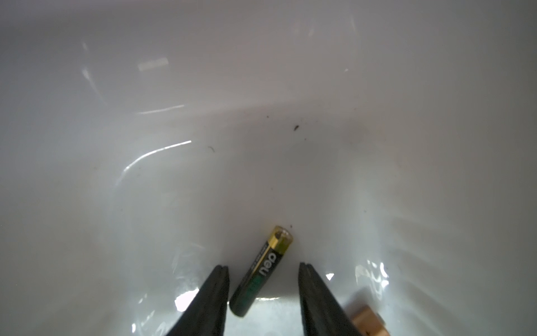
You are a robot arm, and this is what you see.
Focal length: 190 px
Please tell me how long the black-and-copper battery at (x=280, y=239) is. [inches] Just the number.
Answer: 1.8
From where this photo was taken, how far away is the black-and-copper battery at (x=280, y=239)? [inches] Just the number.
Answer: 3.6
